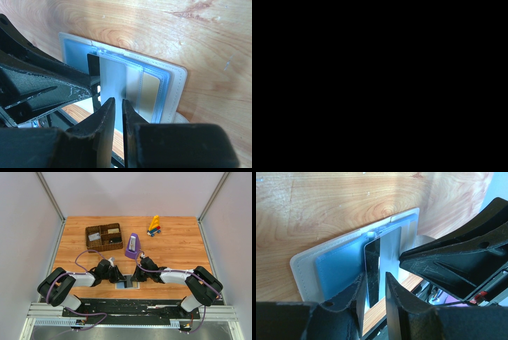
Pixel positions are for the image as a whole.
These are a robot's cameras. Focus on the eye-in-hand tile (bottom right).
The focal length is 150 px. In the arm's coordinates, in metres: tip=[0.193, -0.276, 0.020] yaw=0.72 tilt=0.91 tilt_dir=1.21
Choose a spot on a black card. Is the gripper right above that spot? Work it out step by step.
Black card: at (372, 256)
Spot straight below the gripper: (371, 272)
Gap right in the picture: about 0.002 m
Gap up in the picture: about 0.018 m
Picture right, in the arm's axes = (cos(yaw), sin(yaw)) = (cos(0.72), sin(0.72)) = (0.752, 0.659)
Picture up, in the arm's axes = (-sin(yaw), cos(yaw)) = (-0.659, 0.752)
Move = gap right * picture right + gap up * picture up = 0.002 * (0.752, 0.659) + 0.018 * (-0.659, 0.752) = (-0.010, 0.015) m
New position = tip + move = (0.193, -0.276) + (-0.010, 0.015) = (0.183, -0.261) m
Distance to move = sqrt((-0.010)^2 + 0.015^2) = 0.018 m
Lined up (within 0.02 m)? 0.018 < 0.02, so yes
